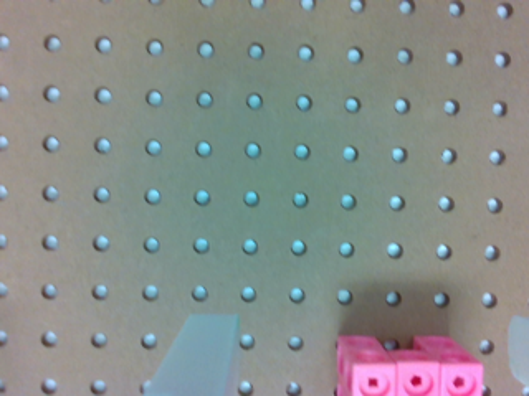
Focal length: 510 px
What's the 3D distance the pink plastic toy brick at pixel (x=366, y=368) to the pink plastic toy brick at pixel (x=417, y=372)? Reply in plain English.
~2.3 cm
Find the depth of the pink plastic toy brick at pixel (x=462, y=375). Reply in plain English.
Roughly 22.9 cm from the viewpoint.
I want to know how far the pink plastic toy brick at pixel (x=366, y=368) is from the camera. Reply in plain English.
About 22.6 cm.
